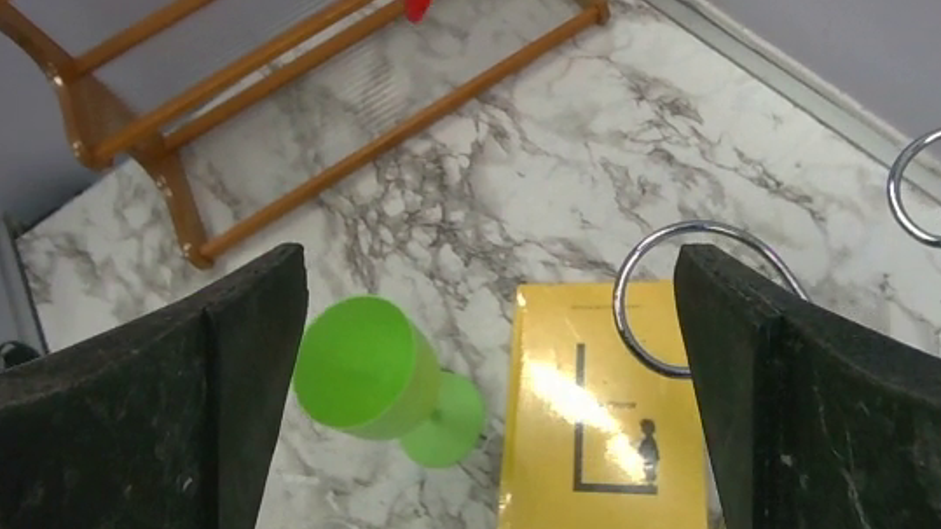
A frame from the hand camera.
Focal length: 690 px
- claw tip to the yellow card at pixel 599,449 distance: 40.6 centimetres.
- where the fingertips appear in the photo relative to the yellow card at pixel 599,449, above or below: Above.
